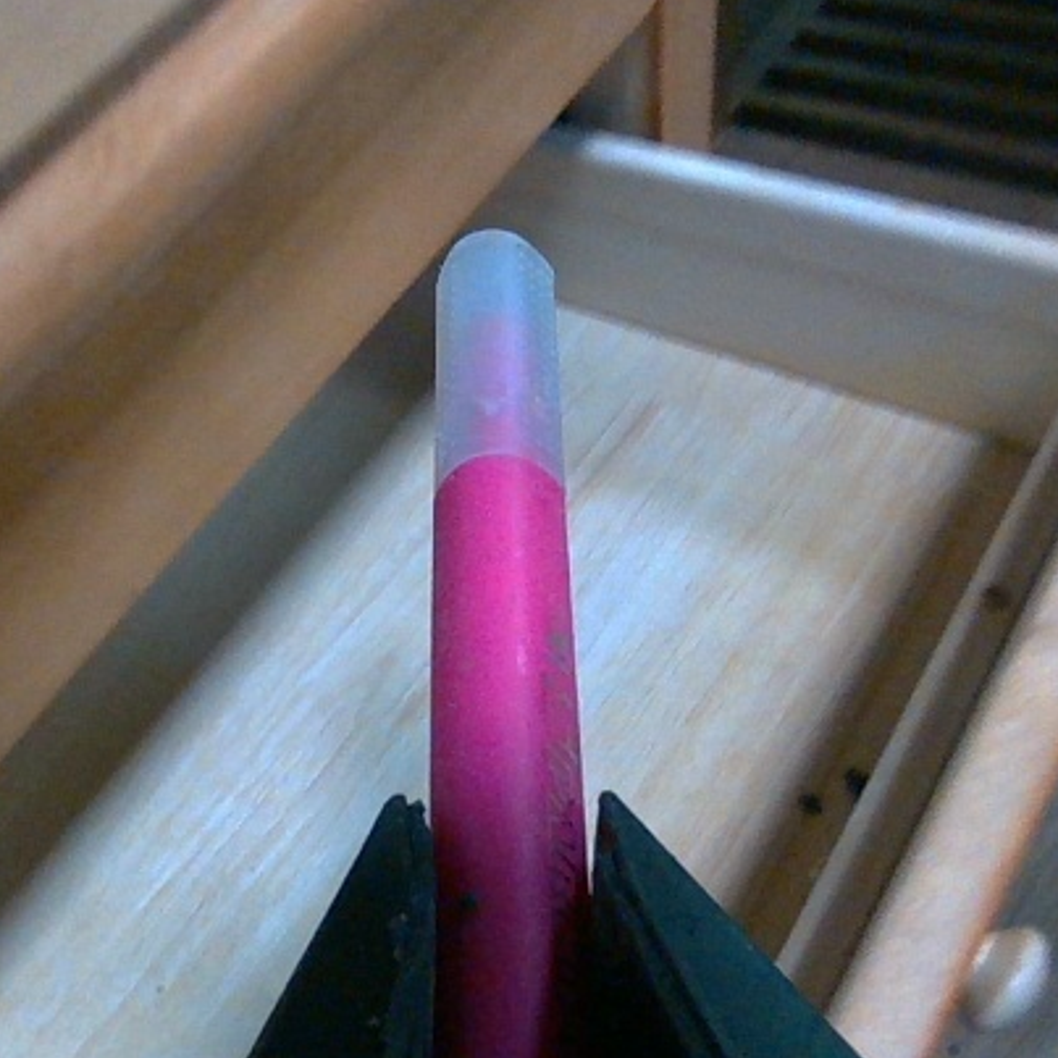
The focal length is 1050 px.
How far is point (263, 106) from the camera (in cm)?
17.0
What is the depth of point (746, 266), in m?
0.320
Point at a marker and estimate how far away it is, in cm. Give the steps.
Position in the image: (497, 655)
Edge pixels: (432, 746), (579, 741)
Span in the image = √((579 − 432)² + (746 − 741)²) = 147 px
Real span ≈ 1.4 cm
Distance from the camera = focal length × real span ÷ span in the image = 1050 × 1.4 ÷ 147 = 10.0 cm
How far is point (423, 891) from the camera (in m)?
0.086
